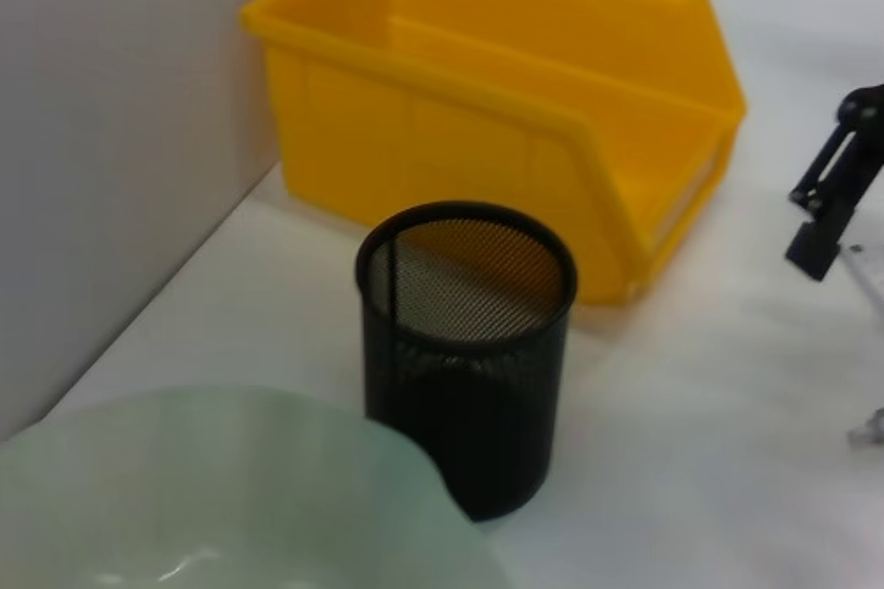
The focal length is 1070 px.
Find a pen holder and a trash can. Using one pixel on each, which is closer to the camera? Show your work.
Pen holder: at (466, 350), depth: about 37.0 cm
Trash can: at (478, 104), depth: about 47.3 cm
Comparison: 37.0 < 47.3
Closer: pen holder
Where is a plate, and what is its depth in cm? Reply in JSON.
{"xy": [250, 491], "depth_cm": 41.5}
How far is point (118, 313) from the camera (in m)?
0.52
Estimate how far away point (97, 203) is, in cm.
48.1
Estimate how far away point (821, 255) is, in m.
0.39
